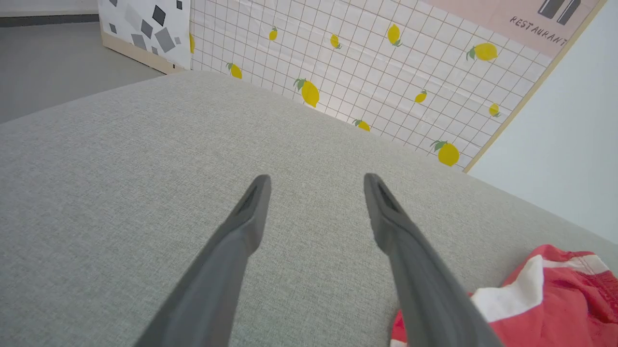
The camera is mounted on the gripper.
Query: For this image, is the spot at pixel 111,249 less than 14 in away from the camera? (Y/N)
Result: Y
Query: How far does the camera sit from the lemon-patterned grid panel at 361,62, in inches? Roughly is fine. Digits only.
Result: 31
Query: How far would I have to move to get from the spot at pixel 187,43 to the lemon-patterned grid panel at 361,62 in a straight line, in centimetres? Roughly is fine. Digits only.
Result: 68
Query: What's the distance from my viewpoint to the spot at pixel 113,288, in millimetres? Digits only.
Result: 139
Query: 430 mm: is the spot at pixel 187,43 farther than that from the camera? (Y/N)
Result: Y
